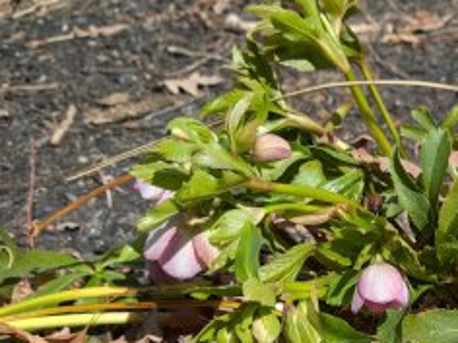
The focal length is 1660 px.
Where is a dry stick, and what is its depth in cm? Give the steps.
Pixel: (76, 204)
Edges: (30, 233), (130, 173)
Size in the image = √((130 - 30)² + (233 - 173)²) = 117 px
True size ≈ 7.4 cm
Depth = focal length × true size / size in the image = 1660 × 7.4 / 117 = 105.0 cm
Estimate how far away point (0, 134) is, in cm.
130.0
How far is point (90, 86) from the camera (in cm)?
137.4
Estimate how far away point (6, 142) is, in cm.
128.8
